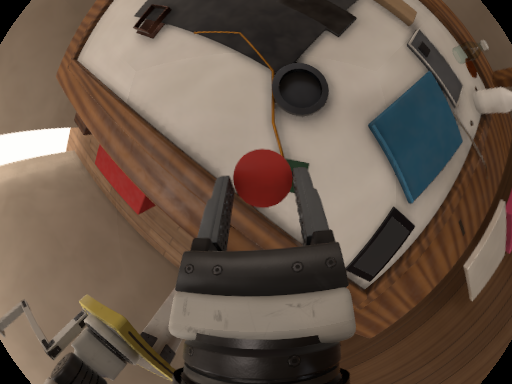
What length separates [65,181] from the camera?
1038mm

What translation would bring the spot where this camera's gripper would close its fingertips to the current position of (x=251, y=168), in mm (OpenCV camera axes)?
(-8, -8, -1)

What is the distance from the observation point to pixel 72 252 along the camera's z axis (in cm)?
75.1

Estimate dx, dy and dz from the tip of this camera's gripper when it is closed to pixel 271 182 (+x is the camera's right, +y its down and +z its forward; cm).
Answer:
(0.7, 0.2, -0.1)

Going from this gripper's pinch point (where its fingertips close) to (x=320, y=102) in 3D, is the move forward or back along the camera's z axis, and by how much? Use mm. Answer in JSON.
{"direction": "forward", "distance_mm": 134}

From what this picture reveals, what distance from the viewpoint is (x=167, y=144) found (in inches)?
12.58

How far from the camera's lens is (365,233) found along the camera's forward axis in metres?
0.324

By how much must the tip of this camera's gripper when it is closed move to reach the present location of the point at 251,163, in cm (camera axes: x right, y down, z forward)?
(-0.8, -1.2, -0.2)

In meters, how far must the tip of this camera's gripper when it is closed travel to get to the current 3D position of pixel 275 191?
0.013

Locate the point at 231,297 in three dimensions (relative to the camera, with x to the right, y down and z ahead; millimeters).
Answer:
(-9, 38, 57)

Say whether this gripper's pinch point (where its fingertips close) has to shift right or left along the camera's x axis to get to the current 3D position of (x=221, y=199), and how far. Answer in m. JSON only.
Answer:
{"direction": "left", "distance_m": 0.026}

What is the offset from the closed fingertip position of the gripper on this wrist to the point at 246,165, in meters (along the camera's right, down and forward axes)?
(-0.012, -0.011, -0.001)

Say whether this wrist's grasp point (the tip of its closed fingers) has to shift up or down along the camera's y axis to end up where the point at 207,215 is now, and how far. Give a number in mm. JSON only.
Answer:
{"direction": "down", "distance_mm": 23}

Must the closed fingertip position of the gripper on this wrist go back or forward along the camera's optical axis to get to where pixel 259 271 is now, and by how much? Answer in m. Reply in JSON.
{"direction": "back", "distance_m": 0.067}

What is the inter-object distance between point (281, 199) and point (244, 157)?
41 millimetres

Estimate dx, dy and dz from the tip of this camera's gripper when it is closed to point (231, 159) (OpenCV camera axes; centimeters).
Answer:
(-5.1, -5.2, 19.9)

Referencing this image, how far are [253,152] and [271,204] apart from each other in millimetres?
41

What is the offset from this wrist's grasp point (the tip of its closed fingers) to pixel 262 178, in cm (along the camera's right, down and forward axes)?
(0.0, -0.1, -0.1)

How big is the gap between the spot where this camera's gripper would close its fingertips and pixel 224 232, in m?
0.050

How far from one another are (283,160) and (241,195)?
0.041m
